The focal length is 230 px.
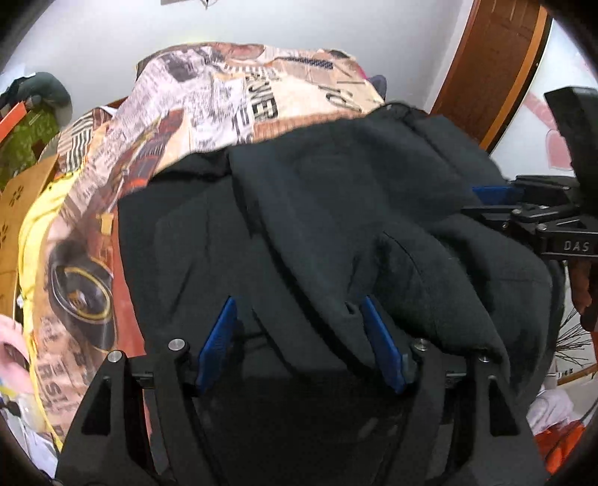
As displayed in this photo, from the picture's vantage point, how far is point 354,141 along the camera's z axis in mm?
232

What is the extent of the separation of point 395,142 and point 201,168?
219 mm

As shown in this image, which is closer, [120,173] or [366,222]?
[366,222]

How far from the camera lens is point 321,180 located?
215 millimetres

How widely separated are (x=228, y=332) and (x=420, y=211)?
0.607 feet

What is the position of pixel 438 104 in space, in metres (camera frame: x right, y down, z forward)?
(1.333, -1.311, 1.605)

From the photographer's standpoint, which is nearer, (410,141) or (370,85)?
(410,141)

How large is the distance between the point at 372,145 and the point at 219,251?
186 mm

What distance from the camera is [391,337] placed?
0.08m

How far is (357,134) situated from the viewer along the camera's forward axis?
230 millimetres

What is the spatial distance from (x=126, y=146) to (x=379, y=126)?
0.44 m

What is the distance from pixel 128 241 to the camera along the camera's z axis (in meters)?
0.21

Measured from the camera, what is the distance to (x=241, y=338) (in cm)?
14.4

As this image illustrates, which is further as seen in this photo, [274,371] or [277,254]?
[277,254]

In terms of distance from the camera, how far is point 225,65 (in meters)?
0.46

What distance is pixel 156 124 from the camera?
1.168ft

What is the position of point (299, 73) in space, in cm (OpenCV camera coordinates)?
(0.1, -48.2, 53.4)

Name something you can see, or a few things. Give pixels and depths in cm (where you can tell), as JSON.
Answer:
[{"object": "tan cardboard box", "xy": [19, 198]}, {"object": "large black fleece garment", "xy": [336, 224], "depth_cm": 18.9}, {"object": "brown wooden door", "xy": [497, 56]}]
